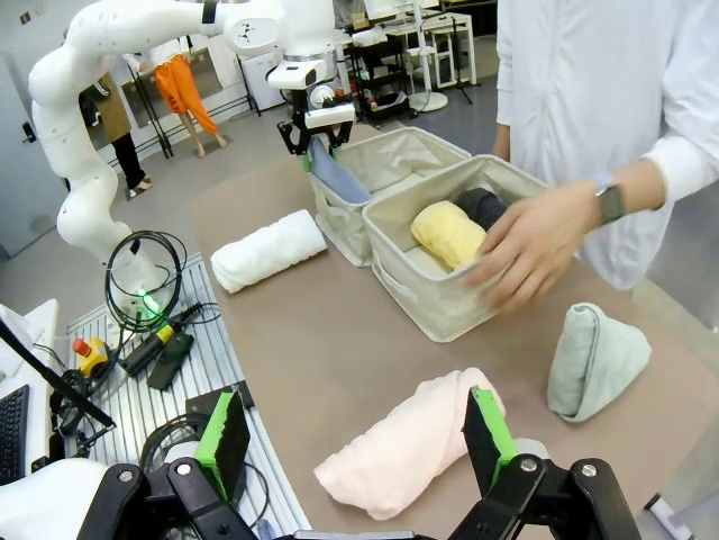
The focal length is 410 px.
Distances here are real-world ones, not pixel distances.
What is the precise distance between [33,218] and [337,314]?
4.178 meters

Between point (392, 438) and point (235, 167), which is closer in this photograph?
point (392, 438)

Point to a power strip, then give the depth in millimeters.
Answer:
(157, 343), 875 millimeters

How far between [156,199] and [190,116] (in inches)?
33.49

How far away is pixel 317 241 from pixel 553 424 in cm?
51.1

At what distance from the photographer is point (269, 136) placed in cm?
346.9

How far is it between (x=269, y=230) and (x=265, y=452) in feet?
1.342

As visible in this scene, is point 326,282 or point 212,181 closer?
point 326,282

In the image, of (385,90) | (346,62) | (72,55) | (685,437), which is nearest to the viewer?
(685,437)

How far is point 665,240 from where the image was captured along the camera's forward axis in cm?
178.2

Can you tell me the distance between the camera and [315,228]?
0.752 m

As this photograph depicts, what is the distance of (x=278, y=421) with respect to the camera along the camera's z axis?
556 mm

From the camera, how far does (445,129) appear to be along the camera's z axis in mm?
2972

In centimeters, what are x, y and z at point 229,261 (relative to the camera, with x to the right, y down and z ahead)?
(-23.8, -3.1, 71.9)

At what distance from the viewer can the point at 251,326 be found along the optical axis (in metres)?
0.696

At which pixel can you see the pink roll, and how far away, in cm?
[411, 446], 41.8 cm

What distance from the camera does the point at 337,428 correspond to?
0.533m

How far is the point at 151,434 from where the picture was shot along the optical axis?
69.5 cm

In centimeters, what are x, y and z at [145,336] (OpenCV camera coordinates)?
(-53.7, 14.6, 91.8)
